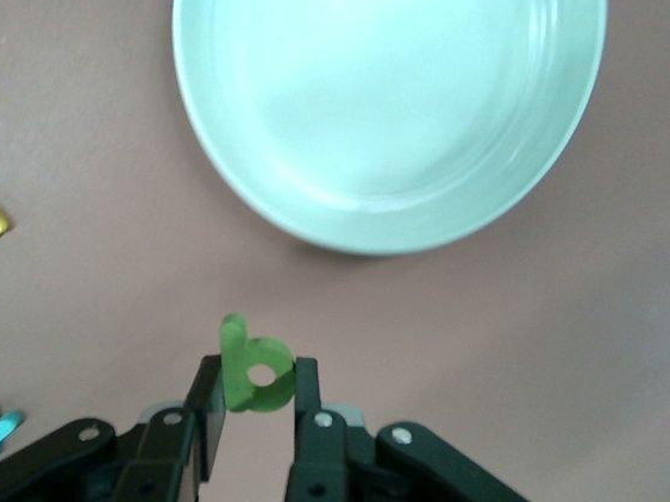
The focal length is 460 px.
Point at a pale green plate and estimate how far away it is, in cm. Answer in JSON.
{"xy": [386, 85], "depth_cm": 23.0}
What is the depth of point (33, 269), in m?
0.239
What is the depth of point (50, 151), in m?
0.226
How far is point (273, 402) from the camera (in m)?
0.152
